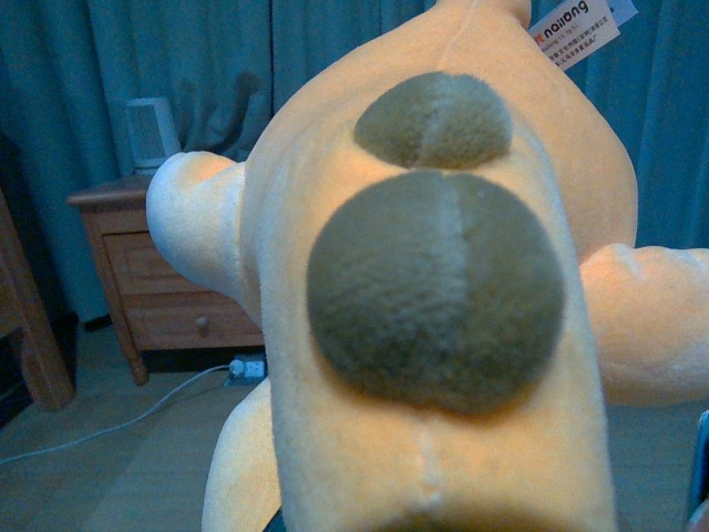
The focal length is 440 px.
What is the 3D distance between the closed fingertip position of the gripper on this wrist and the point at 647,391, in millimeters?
64

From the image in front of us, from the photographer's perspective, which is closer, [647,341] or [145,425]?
[647,341]

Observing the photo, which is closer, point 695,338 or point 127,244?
point 695,338

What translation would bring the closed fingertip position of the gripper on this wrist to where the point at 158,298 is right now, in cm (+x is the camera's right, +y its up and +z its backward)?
(-46.2, -4.2, -92.0)

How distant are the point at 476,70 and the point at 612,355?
0.076 m

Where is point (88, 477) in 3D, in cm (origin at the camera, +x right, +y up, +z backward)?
(-50.7, -39.3, -83.1)

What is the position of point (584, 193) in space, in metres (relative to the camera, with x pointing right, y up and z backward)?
(0.053, 0.018, -0.102)

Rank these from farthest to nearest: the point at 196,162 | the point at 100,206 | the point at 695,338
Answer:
1. the point at 100,206
2. the point at 196,162
3. the point at 695,338

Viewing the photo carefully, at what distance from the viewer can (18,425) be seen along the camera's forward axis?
0.988 metres

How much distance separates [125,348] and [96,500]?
362mm

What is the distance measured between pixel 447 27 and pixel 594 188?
0.195ft

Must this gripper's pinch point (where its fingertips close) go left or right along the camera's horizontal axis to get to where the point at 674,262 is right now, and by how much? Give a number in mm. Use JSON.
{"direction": "right", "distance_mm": 67}

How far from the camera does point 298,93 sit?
11.2cm

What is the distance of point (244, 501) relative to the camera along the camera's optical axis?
107 millimetres

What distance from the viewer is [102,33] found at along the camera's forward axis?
3.475ft

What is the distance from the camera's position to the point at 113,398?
3.407 ft

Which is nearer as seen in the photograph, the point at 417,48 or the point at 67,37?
the point at 417,48

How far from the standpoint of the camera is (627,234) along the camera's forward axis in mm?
112

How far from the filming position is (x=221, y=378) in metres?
1.061

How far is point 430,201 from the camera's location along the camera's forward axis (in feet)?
0.164

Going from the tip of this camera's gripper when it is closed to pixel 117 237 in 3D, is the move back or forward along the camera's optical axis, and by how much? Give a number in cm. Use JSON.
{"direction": "forward", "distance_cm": 86.5}

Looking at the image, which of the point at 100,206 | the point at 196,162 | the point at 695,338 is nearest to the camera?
the point at 695,338

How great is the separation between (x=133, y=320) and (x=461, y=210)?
113.8 cm

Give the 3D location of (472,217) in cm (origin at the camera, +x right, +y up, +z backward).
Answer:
(1.3, 0.6, -4.9)

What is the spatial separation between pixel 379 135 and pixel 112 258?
107.7cm

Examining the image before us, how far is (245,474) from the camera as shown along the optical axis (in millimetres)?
110

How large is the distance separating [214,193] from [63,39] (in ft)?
4.278
